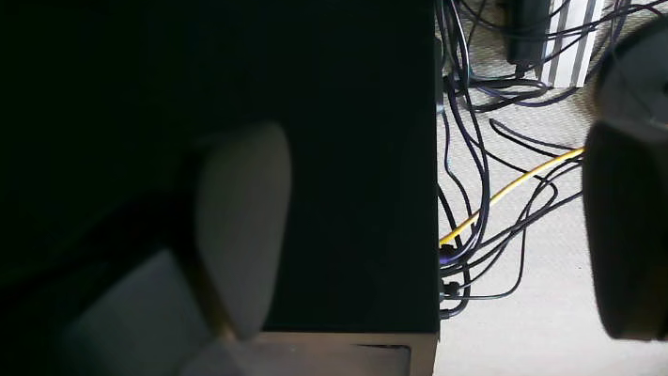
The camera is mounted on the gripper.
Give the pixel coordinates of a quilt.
I can't answer that: there isn't a quilt in the photo.
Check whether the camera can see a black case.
yep
